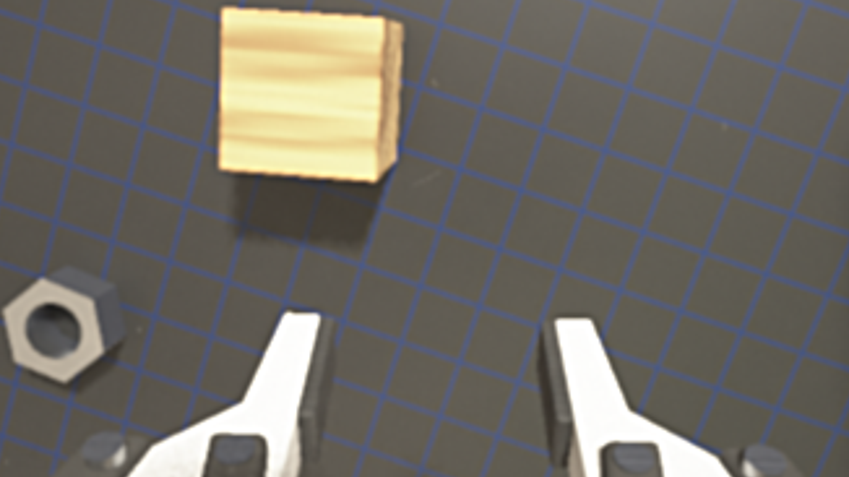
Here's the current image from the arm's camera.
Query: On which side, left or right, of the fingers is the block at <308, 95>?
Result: left
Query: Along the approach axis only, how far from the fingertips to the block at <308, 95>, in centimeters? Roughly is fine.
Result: 11
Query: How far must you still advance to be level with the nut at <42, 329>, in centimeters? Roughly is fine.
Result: 13
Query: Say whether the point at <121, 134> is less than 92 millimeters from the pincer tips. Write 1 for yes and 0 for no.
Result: 0
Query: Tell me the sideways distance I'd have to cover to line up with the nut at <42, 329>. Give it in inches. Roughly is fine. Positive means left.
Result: 6
